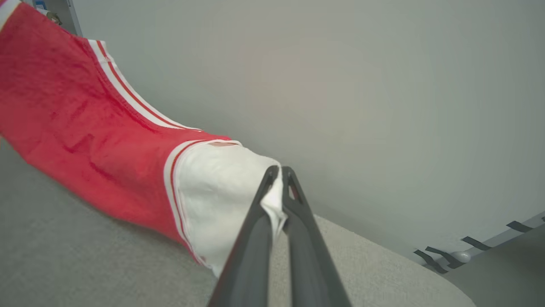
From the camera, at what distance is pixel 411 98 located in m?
0.34

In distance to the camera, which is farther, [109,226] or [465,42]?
[465,42]

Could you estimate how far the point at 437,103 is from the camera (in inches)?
12.79

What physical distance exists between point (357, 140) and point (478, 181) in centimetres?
23.0

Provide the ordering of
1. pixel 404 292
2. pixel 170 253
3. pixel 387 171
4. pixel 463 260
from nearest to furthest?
pixel 170 253, pixel 404 292, pixel 387 171, pixel 463 260

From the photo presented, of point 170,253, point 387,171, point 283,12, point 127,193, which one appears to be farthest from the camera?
point 387,171

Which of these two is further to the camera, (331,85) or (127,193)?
(331,85)

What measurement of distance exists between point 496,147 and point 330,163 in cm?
28.2

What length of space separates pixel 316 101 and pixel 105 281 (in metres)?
0.39

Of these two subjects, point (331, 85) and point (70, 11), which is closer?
point (331, 85)

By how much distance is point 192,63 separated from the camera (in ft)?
1.49

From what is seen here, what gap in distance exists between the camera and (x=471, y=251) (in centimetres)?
47.9

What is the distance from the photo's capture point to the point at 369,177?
1.506 ft

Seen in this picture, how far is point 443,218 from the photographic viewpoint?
450 mm

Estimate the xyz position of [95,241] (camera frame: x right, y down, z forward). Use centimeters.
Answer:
(-18.5, 9.2, 21.2)

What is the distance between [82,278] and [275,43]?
1.320 ft

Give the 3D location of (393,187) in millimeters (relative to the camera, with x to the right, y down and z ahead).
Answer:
(265, 75, 452)

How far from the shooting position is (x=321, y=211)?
57.9 cm

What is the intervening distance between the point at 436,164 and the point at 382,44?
0.809 ft

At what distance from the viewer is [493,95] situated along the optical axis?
289 mm

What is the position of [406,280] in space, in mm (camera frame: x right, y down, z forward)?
(186, 176, 281)

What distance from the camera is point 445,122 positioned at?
337 millimetres

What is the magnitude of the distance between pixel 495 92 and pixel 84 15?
851mm
